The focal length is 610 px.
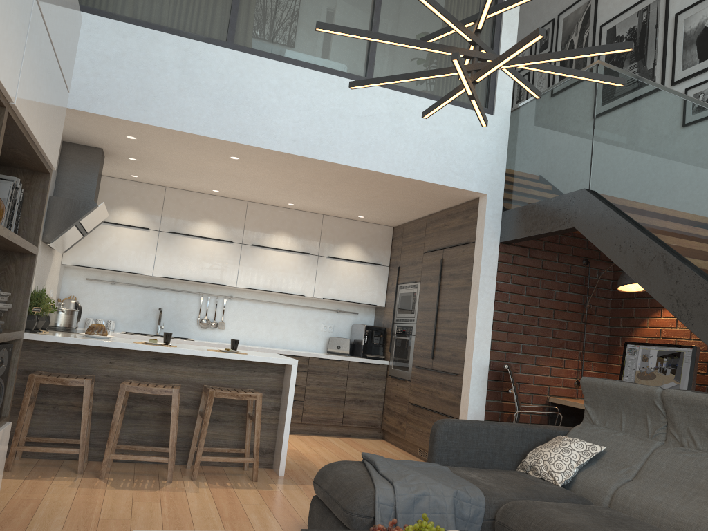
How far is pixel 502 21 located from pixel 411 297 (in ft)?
11.6

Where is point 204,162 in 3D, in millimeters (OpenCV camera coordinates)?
(-1286, -882, 5266)

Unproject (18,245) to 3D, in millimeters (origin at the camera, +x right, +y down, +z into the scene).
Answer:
(-1355, -82, 2474)

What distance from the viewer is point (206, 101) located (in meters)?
4.53

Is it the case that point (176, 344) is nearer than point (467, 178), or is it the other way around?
point (176, 344)

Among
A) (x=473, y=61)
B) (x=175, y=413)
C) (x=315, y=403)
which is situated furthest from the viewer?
(x=315, y=403)

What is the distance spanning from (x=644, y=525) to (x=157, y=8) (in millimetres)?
4447

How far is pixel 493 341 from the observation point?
5150 millimetres

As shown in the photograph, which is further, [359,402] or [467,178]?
[359,402]

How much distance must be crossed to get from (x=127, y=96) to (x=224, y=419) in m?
2.45

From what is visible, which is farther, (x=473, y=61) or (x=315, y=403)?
(x=315, y=403)

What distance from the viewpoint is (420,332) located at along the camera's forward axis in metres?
6.09

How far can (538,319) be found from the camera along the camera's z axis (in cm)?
532

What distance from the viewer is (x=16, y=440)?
151 inches

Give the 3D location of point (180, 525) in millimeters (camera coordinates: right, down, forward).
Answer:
(-900, 1347, 3172)

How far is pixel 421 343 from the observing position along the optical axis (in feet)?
19.8

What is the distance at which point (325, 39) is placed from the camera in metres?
4.92

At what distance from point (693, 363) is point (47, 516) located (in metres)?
4.28

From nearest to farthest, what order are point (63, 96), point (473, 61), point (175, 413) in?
point (473, 61) < point (63, 96) < point (175, 413)

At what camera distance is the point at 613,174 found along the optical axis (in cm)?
409

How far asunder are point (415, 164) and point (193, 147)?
1.79 meters

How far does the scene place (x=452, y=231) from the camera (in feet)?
18.9

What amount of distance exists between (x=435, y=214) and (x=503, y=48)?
168 centimetres
